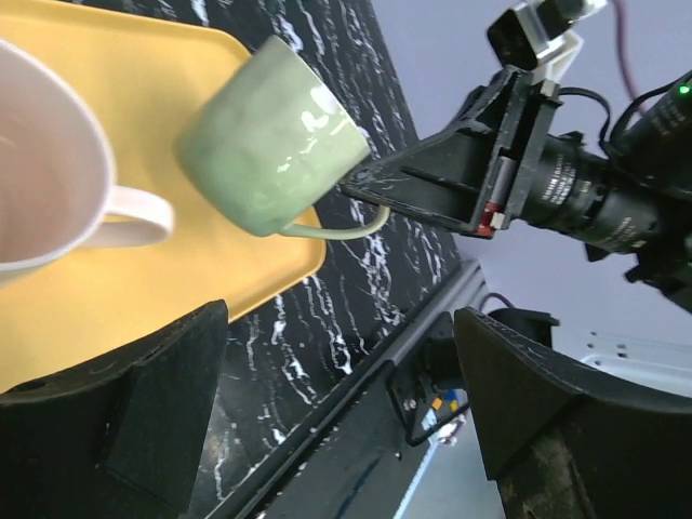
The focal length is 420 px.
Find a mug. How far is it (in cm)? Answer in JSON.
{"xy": [273, 141], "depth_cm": 21.6}
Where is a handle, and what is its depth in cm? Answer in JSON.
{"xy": [152, 215], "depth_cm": 19.2}
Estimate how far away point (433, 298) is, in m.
0.597
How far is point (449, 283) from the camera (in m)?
0.655
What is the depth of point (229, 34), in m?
0.381
